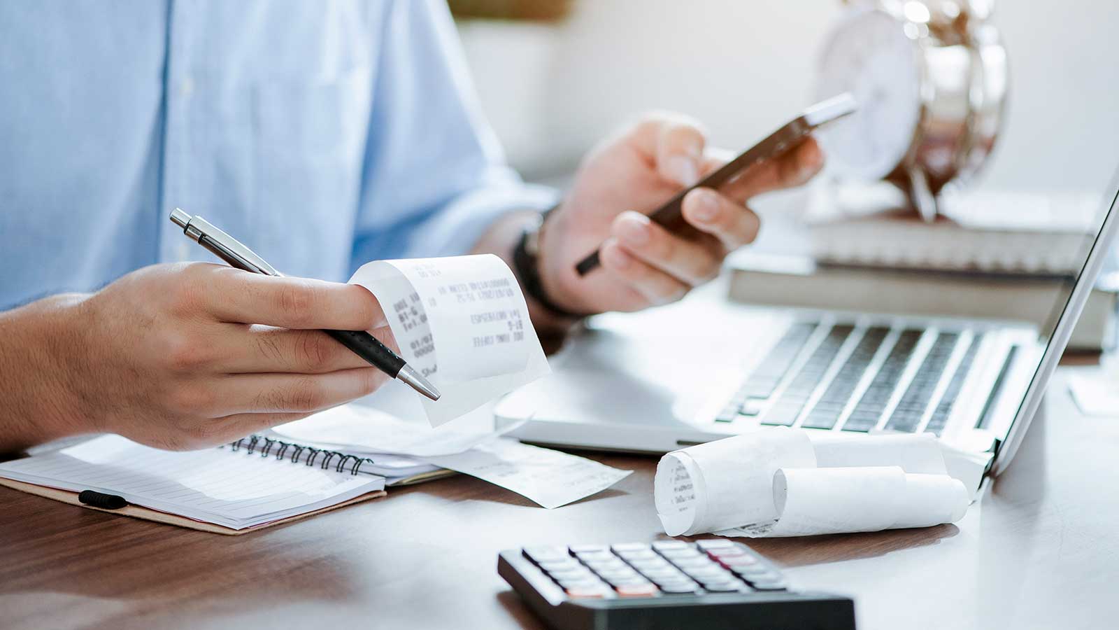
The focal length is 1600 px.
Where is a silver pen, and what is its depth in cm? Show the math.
Position in the image: (263, 267)
Edge pixels: (171, 211), (438, 397)
Apparent size = sqrt((438 - 171)^2 + (397 - 211)^2) = 325 px
True size ≈ 12.2 cm
Depth = focal length * true size / apparent size = 1600 * 12.2 / 325 = 60.1 cm
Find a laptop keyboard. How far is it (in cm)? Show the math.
Position in the image: (857, 378)
Edge pixels: (732, 396), (969, 369)
Apparent size = sqrt((969 - 732)^2 + (396 - 369)^2) = 239 px
True size ≈ 11.4 cm
Depth = focal length * true size / apparent size = 1600 * 11.4 / 239 = 76.3 cm
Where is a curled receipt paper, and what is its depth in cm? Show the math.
Position in the image: (810, 484)
Edge pixels: (656, 489), (980, 473)
Apparent size = sqrt((980 - 656)^2 + (489 - 473)^2) = 324 px
True size ≈ 11.8 cm
Depth = focal length * true size / apparent size = 1600 * 11.8 / 324 = 58.3 cm
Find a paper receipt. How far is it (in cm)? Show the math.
Position in the image: (535, 471)
Edge pixels: (425, 458), (624, 478)
Apparent size = sqrt((624 - 425)^2 + (478 - 458)^2) = 200 px
True size ≈ 8.1 cm
Depth = focal length * true size / apparent size = 1600 * 8.1 / 200 = 64.8 cm
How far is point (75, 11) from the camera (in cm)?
89.7
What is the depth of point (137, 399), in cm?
60.8
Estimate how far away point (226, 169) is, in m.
0.994
